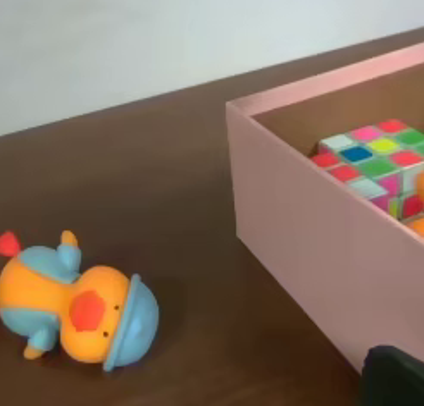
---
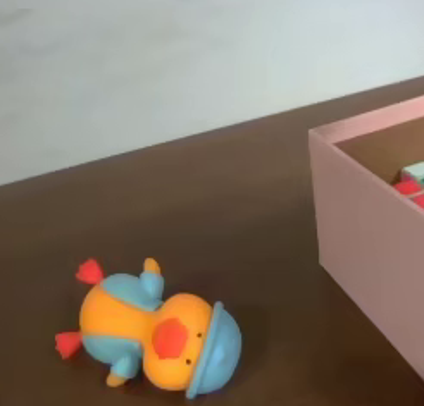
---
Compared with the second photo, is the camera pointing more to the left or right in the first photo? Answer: right
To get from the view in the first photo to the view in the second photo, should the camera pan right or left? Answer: left
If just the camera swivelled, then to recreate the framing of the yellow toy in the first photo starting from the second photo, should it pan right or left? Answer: right
